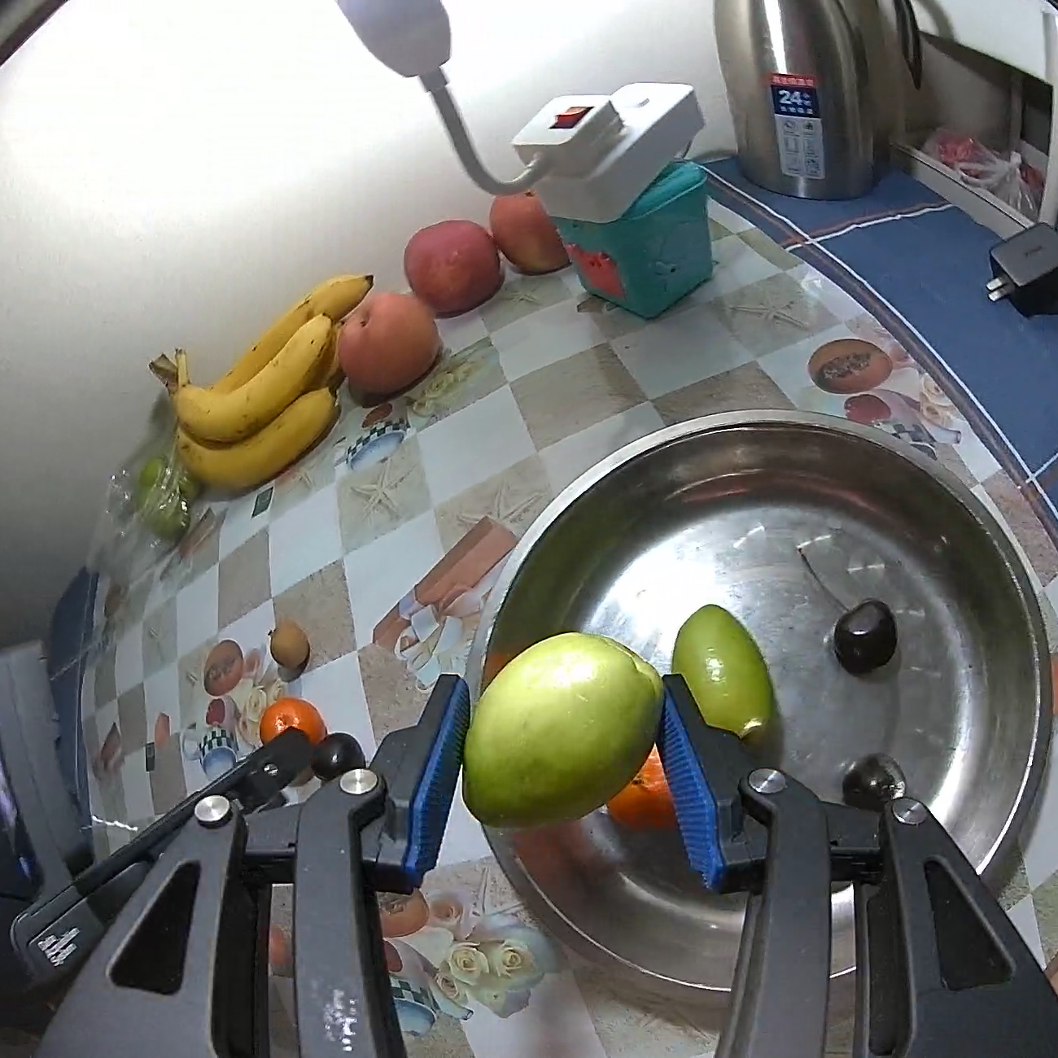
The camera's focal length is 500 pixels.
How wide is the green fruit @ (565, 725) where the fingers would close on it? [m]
My estimate is 0.040 metres.
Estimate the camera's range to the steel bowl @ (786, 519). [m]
Roughly 0.207 metres.
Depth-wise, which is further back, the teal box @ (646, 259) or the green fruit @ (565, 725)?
the teal box
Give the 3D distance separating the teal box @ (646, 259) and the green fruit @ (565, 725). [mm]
Roughly 253 millimetres.
